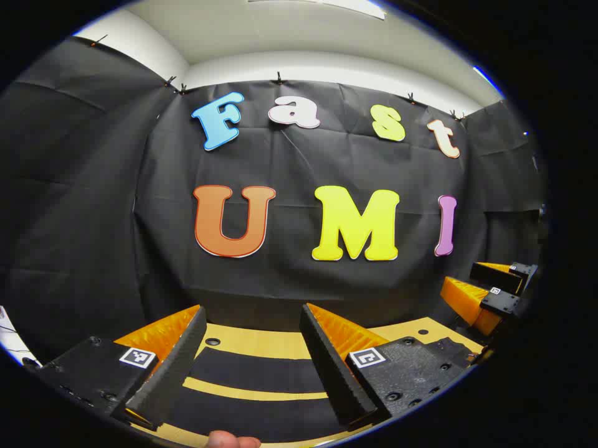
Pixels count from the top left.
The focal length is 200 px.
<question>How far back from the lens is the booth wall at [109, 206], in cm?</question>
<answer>About 46 centimeters.</answer>
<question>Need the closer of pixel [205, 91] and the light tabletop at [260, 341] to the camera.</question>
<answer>The light tabletop at [260, 341], it seems.</answer>
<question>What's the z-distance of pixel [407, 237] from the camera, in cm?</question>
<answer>69 centimeters.</answer>
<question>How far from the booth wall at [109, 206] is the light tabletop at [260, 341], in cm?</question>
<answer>I'd say 78 centimeters.</answer>
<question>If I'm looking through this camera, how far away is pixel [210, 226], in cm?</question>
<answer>Close to 66 centimeters.</answer>
